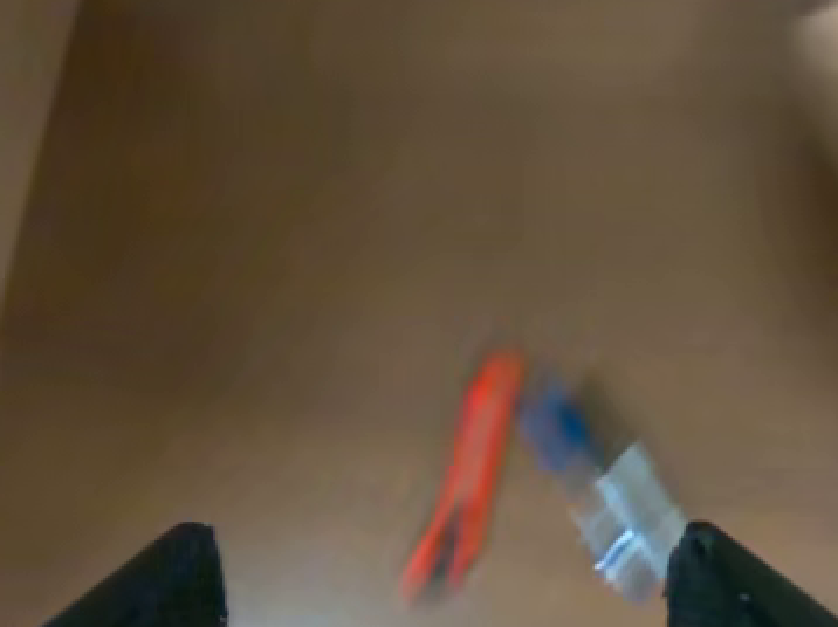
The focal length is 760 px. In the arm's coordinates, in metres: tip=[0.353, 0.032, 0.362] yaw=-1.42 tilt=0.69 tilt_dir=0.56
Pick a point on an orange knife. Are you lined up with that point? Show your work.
Orange knife: at (466, 473)
Going straight down, the gripper lands at: (652, 450)
Error right in the picture: about -0.114 m
Error up in the picture: about -0.017 m
Picture right, in the arm's axes = (cos(yaw), sin(yaw)) = (cos(-1.42), sin(-1.42)) = (0.150, -0.989)
Picture up, in the arm's axes = (-sin(yaw), cos(yaw)) = (0.989, 0.150)
Move = error right * picture right + error up * picture up = -0.114 * (0.150, -0.989) + (-0.017) * (0.989, 0.150) = (-0.034, 0.110) m
Goal = tip + move = (0.353, 0.032) + (-0.034, 0.110) = (0.319, 0.142) m
Distance to move = sqrt((-0.034)^2 + 0.110^2) = 0.115 m
Lined up (within 0.02 m)? 0.115 >= 0.02, so no
